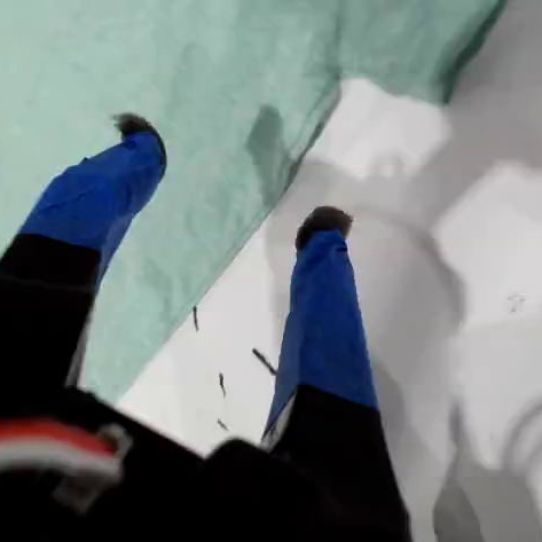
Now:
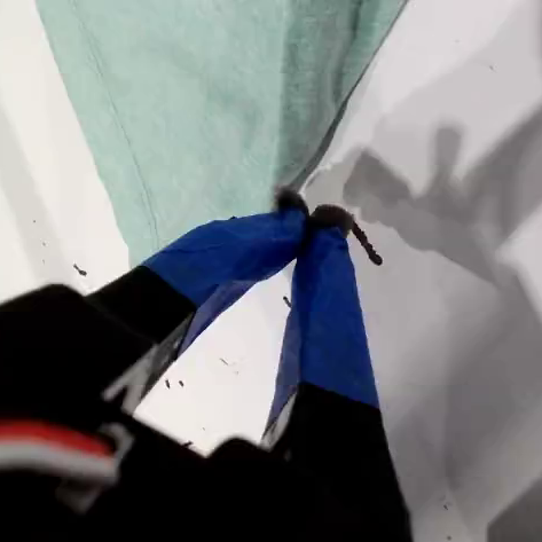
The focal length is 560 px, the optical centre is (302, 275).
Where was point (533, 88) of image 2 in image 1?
[358, 257]
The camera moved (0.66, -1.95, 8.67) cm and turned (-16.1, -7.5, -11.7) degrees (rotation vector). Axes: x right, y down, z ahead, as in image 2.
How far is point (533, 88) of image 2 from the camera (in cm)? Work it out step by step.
Same point in image 1: (358, 257)
Lens distortion: small
With the camera's turn undone = (358, 257) rotated by (16.1, 7.5, 11.7) degrees = (458, 113)
Shift in x = 458 − 533 = -75 px
Pixels from centre = 458 − 302 = 156 px
Depth = (focal length × move right − pixels from centre × move ahead) / shift = (560 × 0.66 − 156 × 8.67) / (-75) = (369.6 − 1352.52) / (-75) = -982.92 / (-75) = 13.1 cm
